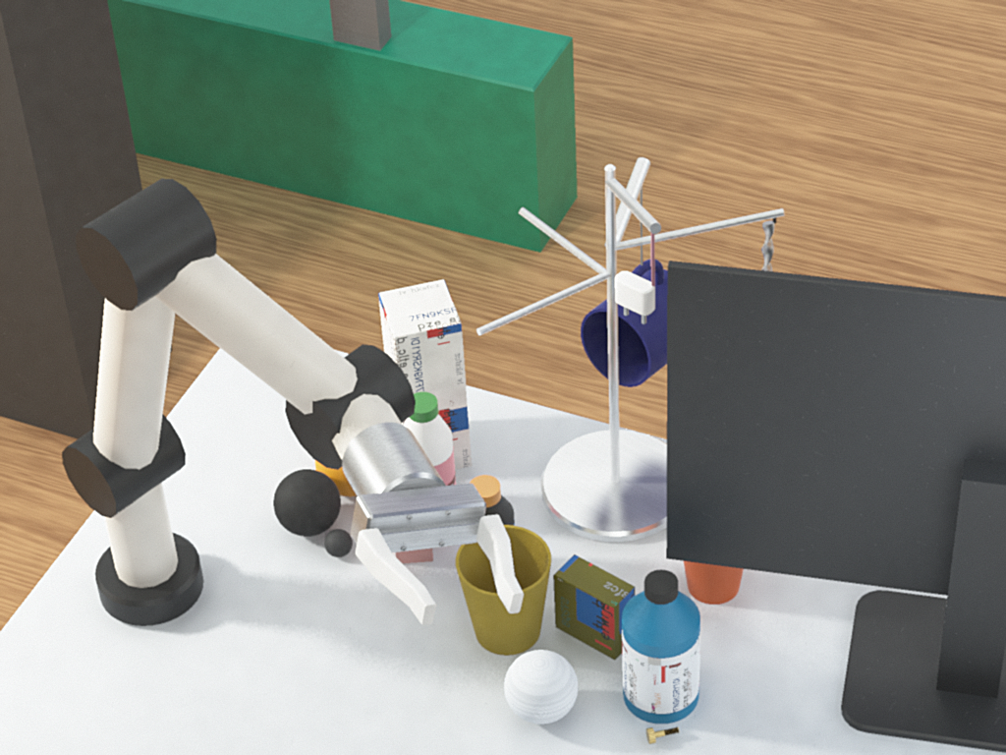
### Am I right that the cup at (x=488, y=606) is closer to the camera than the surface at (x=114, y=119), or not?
Yes

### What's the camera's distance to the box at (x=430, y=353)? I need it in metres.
2.28 metres

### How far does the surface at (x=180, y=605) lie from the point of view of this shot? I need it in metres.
2.25 metres

